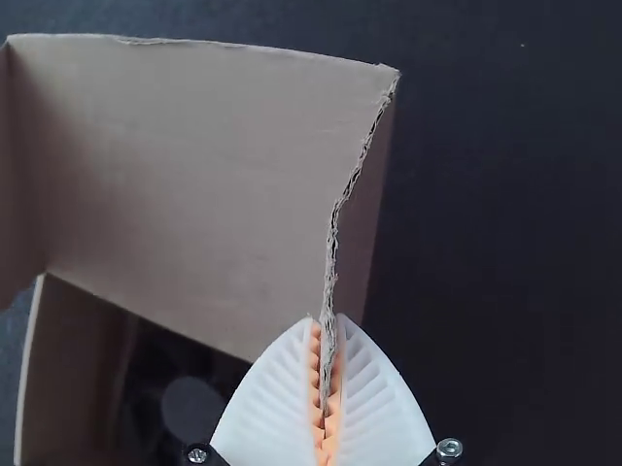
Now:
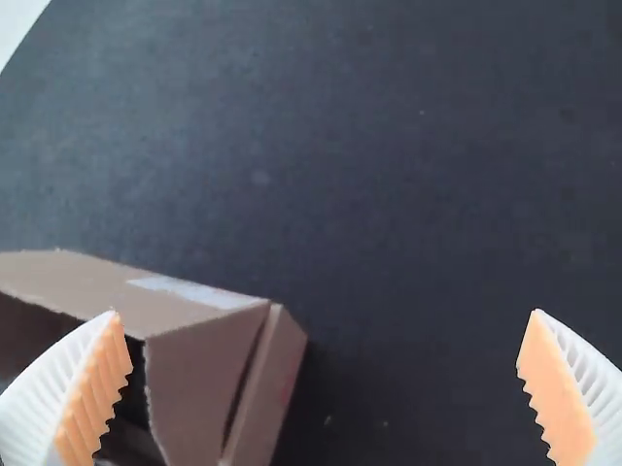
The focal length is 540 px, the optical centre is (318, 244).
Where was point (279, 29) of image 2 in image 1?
out of view
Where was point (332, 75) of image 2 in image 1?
out of view
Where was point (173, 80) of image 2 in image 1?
out of view
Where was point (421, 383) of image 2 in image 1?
[525, 425]
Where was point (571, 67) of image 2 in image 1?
out of view
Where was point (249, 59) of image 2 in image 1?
out of view
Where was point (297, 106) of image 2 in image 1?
[359, 27]
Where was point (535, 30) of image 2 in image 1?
out of view
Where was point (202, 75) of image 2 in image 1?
out of view
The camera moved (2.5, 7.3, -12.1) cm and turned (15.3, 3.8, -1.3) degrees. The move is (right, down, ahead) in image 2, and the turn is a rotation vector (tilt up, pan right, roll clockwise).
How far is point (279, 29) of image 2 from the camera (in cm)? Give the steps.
Match in image 1: out of view, so can't triangulate
Estimated depth ≈ 50.9 cm
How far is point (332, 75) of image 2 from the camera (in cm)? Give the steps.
Match in image 1: out of view, so can't triangulate
Estimated depth ≈ 47.1 cm
